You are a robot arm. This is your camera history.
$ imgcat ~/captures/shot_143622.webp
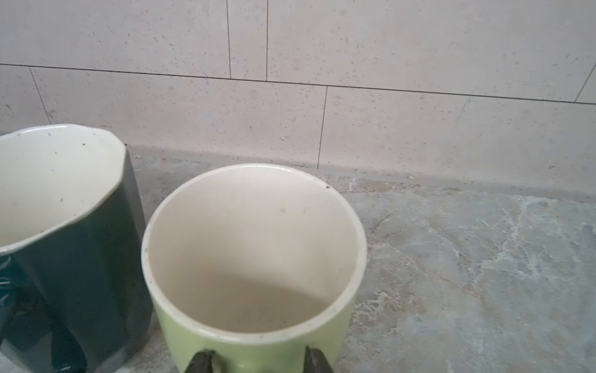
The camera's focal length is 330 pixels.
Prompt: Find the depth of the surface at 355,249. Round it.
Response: 0.12 metres

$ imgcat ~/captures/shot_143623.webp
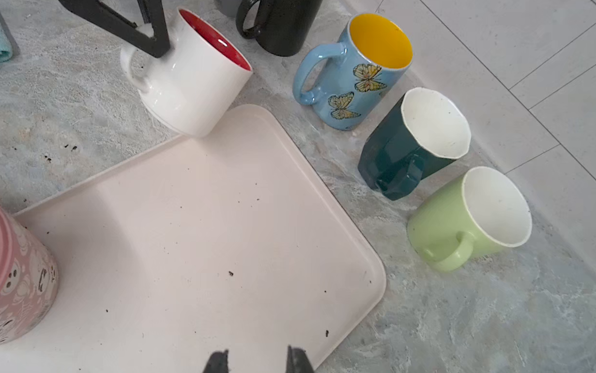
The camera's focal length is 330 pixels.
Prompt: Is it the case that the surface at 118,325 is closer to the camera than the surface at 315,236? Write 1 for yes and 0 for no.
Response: 1

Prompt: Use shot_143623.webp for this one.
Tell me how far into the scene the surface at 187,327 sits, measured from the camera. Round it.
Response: 0.30 metres

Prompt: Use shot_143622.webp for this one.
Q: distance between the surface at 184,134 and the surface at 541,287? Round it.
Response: 0.34 metres

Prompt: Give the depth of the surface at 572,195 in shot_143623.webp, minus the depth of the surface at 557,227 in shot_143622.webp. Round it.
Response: 0.23 metres

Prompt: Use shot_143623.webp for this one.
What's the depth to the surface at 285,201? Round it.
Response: 0.39 metres

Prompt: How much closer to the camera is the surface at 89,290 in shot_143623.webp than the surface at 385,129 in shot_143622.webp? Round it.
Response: 0.07 metres

